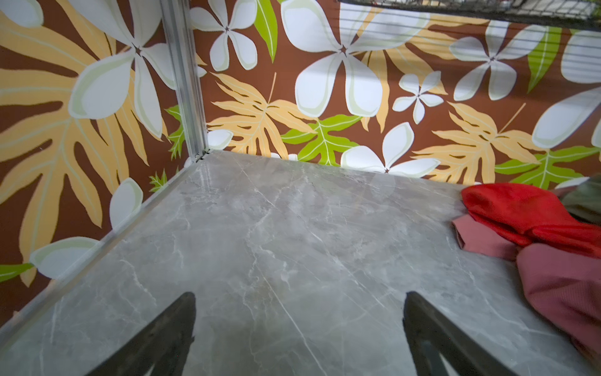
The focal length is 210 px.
**Question:** Tell me the distance from the viewpoint to the red cloth at (524, 213).
**Answer:** 31.2 centimeters.

**Question:** How far apart sideways are the gripper tips and the red cloth at (524, 213), and in what direction?
**Answer:** Right 33.7 centimeters.

